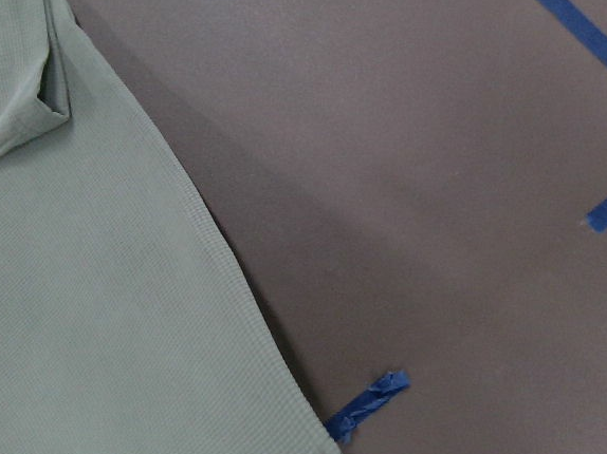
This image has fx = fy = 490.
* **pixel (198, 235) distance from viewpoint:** 24.1 centimetres
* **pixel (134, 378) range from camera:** 24.2 centimetres
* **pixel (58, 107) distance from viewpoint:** 26.7 centimetres
